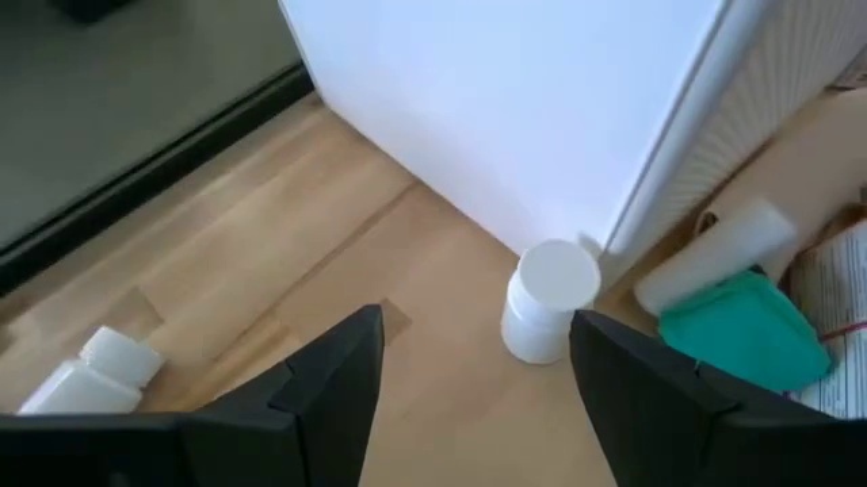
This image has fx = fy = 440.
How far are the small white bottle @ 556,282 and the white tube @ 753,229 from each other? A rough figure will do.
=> 10 cm
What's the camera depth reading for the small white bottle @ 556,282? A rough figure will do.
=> 19 cm
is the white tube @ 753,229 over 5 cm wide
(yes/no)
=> No
